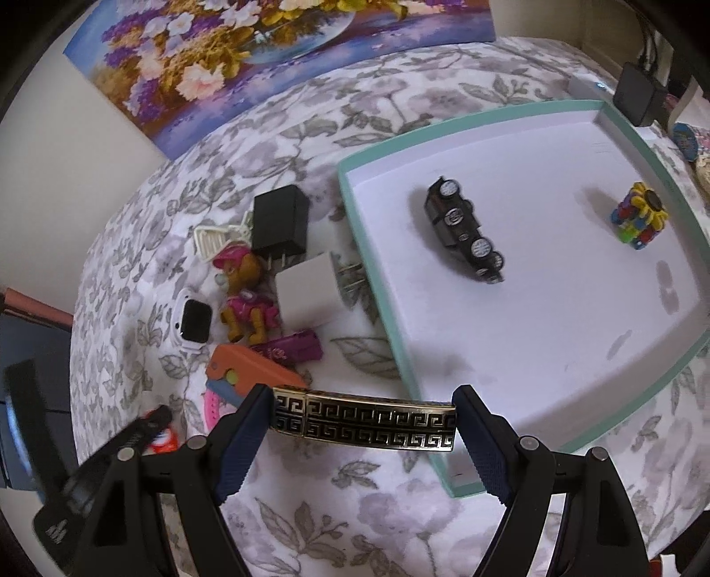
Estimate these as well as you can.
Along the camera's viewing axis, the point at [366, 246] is 6.3 inches out.
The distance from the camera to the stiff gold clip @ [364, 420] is 4.0 inches.
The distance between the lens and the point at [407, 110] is 8.4 inches.
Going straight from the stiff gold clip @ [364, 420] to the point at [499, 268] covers 4.1 inches.
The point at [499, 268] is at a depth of 5.3 inches.
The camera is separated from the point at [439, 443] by 3.9 inches.
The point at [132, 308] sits 10.9 inches from the camera.
